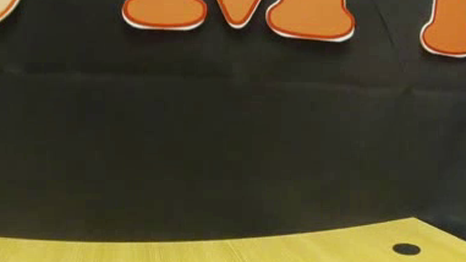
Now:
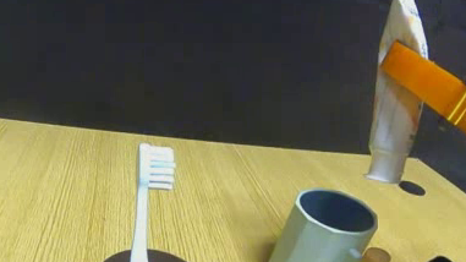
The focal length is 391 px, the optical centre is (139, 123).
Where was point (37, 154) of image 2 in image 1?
out of view
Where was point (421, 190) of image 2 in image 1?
[416, 248]
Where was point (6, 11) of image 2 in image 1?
[1, 142]
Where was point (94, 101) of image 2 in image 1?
[91, 215]
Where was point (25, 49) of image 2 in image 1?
[22, 175]
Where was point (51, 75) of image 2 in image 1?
[49, 196]
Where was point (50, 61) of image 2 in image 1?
[46, 184]
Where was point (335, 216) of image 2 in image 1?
out of view
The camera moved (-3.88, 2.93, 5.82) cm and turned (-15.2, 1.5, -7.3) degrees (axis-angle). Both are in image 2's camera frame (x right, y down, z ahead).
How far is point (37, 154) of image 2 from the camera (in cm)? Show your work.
Same point in image 1: out of view, so can't triangulate
Estimated depth ≈ 50.5 cm
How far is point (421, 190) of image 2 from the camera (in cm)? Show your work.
Same point in image 1: (416, 248)
Lens distortion: too large to triangulate
Estimated depth ≈ 51.9 cm
